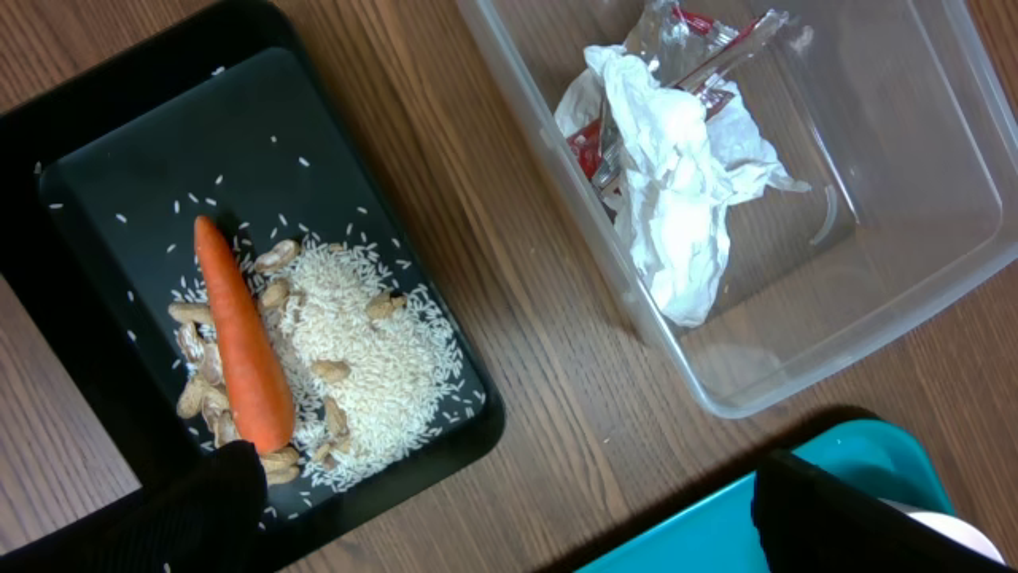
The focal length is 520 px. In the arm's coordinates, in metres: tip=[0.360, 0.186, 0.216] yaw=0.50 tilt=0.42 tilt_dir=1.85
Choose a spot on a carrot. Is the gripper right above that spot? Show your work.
Carrot: pixel (260, 395)
Where the gripper would land: (474, 327)
Error right in the picture ~ -0.117 m
Error up in the picture ~ -0.034 m
Picture right, in the arm's axes = (cos(yaw), sin(yaw)) = (cos(0.50), sin(0.50)) = (0.878, 0.479)
Picture up, in the arm's axes = (-sin(yaw), cos(yaw)) = (-0.479, 0.878)
Move = error right * picture right + error up * picture up = -0.117 * (0.878, 0.479) + (-0.034) * (-0.479, 0.878) = (-0.086, -0.086) m
Target = tip + move = (0.360, 0.186) + (-0.086, -0.086) = (0.274, 0.100) m
Length of the move = sqrt((-0.086)**2 + (-0.086)**2) = 0.122 m
Lined up (within 0.02 m)? 0.122 >= 0.02, so no
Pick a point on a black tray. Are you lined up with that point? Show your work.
Black tray: pixel (124, 142)
Where the gripper would land: (474, 327)
Error right in the picture ~ -0.200 m
Error up in the picture ~ 0.106 m
Picture right, in the arm's axes = (cos(yaw), sin(yaw)) = (cos(0.50), sin(0.50)) = (0.878, 0.479)
Picture up, in the arm's axes = (-sin(yaw), cos(yaw)) = (-0.479, 0.878)
Move = error right * picture right + error up * picture up = -0.200 * (0.878, 0.479) + 0.106 * (-0.479, 0.878) = (-0.226, -0.003) m
Target = tip + move = (0.360, 0.186) + (-0.226, -0.003) = (0.134, 0.183) m
Length of the move = sqrt((-0.226)**2 + (-0.003)**2) = 0.226 m
Lined up (within 0.02 m)? 0.226 >= 0.02, so no
